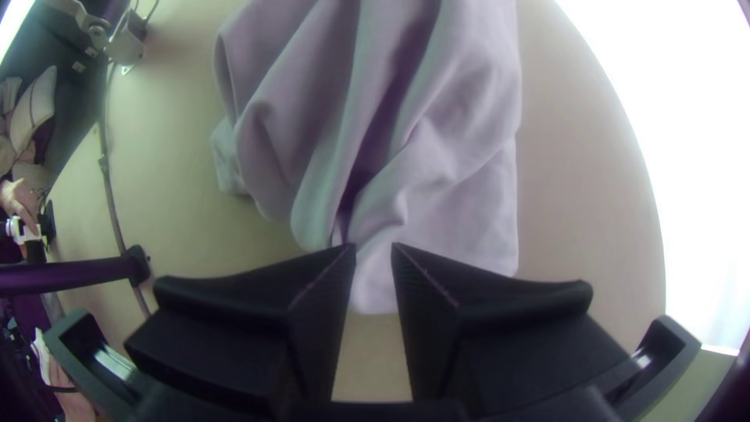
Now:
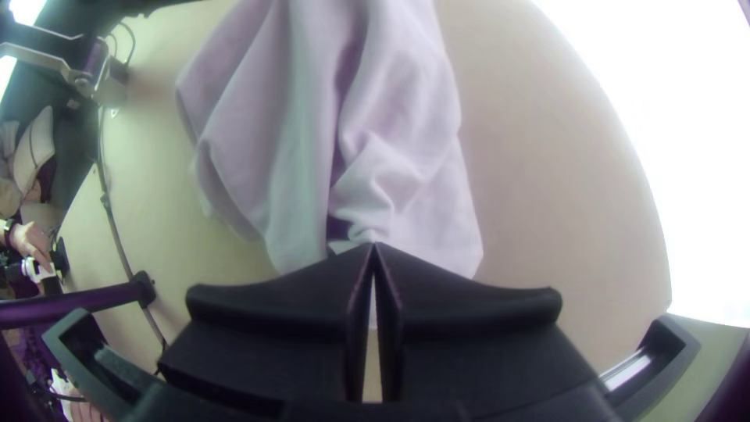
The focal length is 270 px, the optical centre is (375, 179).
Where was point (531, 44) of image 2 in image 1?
[565, 58]
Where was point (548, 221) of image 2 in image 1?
[570, 229]
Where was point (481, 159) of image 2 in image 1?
[517, 160]
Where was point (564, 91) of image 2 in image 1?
[591, 107]
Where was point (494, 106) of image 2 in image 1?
[531, 112]
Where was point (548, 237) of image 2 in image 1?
[569, 245]
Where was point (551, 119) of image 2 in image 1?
[579, 132]
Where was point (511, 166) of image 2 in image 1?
[543, 171]
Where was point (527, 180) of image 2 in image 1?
[556, 186]
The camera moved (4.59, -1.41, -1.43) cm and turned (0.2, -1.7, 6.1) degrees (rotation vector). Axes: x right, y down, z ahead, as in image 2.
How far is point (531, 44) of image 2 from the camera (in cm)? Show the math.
Same point in image 1: (565, 58)
Lens distortion: too large to triangulate
Depth by eye ≈ 29.8 cm
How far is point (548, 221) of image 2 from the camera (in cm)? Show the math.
Same point in image 1: (570, 229)
Lens distortion: too large to triangulate
Depth by eye ≈ 26.4 cm
